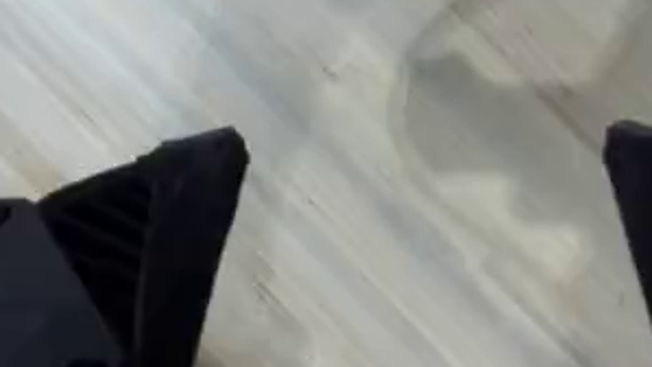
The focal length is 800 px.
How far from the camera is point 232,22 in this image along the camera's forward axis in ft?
1.482

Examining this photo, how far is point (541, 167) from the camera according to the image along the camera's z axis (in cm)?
42.5

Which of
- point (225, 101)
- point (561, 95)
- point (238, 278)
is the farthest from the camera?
point (238, 278)

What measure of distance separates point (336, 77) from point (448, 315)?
0.498 feet

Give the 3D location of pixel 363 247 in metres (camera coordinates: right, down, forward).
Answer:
(0.022, 0.037, 0.470)

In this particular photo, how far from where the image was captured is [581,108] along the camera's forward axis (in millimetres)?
409

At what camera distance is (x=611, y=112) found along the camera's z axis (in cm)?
40.6

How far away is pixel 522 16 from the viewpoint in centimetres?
40.4

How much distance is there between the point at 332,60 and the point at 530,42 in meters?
0.110

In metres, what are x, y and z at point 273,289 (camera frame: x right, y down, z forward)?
(-0.030, 0.062, 0.495)

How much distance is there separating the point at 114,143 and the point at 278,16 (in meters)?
0.131

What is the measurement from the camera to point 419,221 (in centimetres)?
45.5

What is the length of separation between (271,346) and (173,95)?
163 millimetres

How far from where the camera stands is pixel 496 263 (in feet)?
1.476

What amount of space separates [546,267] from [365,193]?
11.0 centimetres

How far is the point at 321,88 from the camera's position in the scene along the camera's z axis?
44.8 cm

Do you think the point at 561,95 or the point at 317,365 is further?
the point at 317,365

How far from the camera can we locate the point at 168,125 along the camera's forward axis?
48.3 cm

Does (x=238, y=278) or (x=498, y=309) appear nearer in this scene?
(x=498, y=309)

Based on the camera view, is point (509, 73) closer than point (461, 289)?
Yes

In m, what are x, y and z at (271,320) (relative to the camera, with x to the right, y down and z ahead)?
(-0.031, 0.081, 0.502)

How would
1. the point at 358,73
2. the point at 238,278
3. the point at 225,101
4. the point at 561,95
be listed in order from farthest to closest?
the point at 238,278 > the point at 225,101 > the point at 358,73 > the point at 561,95

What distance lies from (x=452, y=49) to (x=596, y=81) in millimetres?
78
